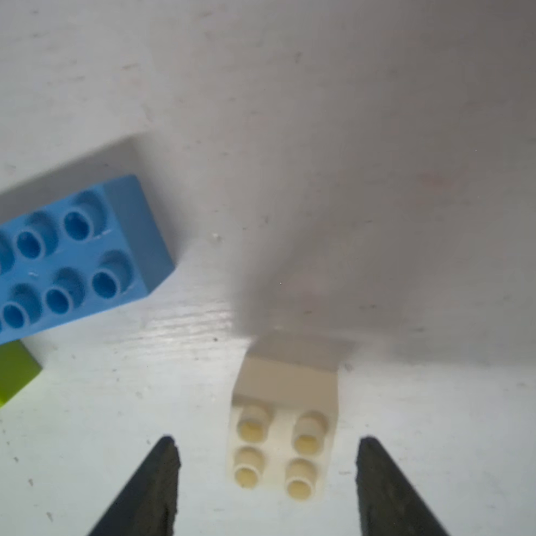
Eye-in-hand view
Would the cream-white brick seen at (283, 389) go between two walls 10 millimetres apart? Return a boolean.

False

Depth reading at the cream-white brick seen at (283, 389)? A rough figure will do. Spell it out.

One hundred fourteen millimetres

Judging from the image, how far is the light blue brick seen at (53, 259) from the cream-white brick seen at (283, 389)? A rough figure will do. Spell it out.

Seventy-seven millimetres

